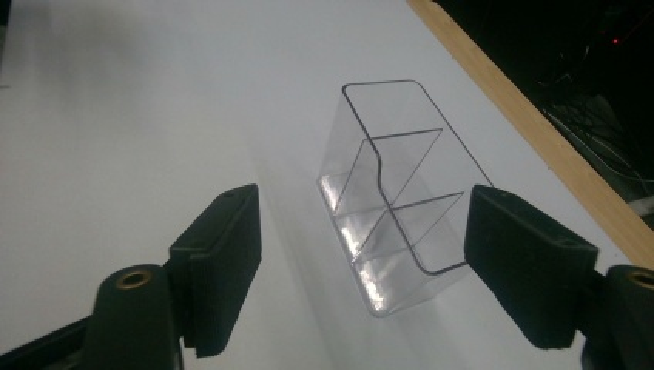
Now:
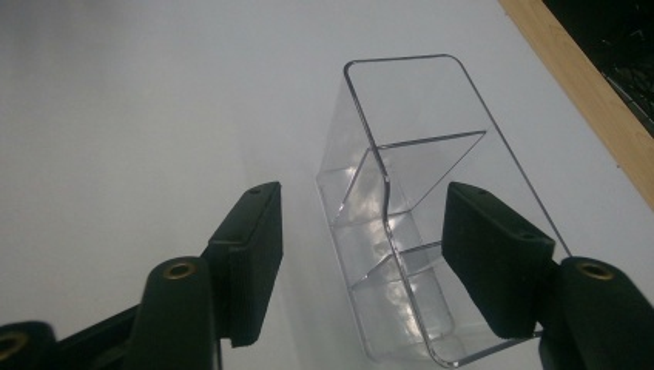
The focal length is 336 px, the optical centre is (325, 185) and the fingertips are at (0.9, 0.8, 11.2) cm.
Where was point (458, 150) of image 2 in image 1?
[427, 142]
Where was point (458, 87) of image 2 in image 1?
[421, 100]
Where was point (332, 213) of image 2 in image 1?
[332, 208]
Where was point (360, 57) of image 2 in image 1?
[352, 81]
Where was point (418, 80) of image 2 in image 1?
[393, 97]
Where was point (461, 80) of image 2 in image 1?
[423, 95]
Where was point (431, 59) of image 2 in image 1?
[400, 83]
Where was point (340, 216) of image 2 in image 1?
[339, 208]
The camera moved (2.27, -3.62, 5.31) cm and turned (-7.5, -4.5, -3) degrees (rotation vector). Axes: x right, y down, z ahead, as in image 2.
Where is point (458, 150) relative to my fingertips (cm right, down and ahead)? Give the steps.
Match in image 1: (427, 142)
Lens distortion: small
Without the rotation = (427, 142) rotated by (7.5, 4.5, 3) degrees = (463, 101)
Disparity in y = 101 - 150 = -49 px
Pixels from centre = 101 - 185 = -84 px
Depth = (focal length * move down - pixels from centre * move ahead) / disparity = (336 * (-3.62) - (-84) * 5.31) / (-49) = (-1216.32 - (-446.04)) / (-49) = -770.28 / (-49) = 15.7 cm
Right of the camera = (x - centre x) * depth / focal length = (458 - 325) * 15.7 / 336 = 6.2 cm
Down from the camera = (y - centre y) * depth / focal length = (150 - 185) * 15.7 / 336 = -1.6 cm
From the fingertips = (right, down, depth) - fingertips = (6.2, -1.6, 15.7) - (0.9, 0.8, 11.2) = (5.3, -2.4, 4.5) cm
Would the fingertips close on that exact spot? no
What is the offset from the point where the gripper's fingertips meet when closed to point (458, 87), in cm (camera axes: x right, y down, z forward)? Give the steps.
Match in image 1: (421, 100)
Lens distortion: small
Without the rotation = (421, 100) rotated by (7.5, 4.5, 3) degrees = (461, 55)
Disparity in y = 55 - 87 = -32 px
Pixels from centre = 55 - 185 = -130 px
Depth = (focal length * move down - pixels from centre * move ahead) / disparity = (336 * (-3.62) - (-130) * 5.31) / (-32) = (-1216.32 - (-690.3)) / (-32) = -526.02 / (-32) = 16.4 cm
Right of the camera = (x - centre x) * depth / focal length = (458 - 325) * 16.4 / 336 = 6.5 cm
Down from the camera = (y - centre y) * depth / focal length = (87 - 185) * 16.4 / 336 = -4.8 cm
From the fingertips = (right, down, depth) - fingertips = (6.5, -4.8, 16.4) - (0.9, 0.8, 11.2) = (5.6, -5.6, 5.2) cm
Would the fingertips close on that exact spot? no
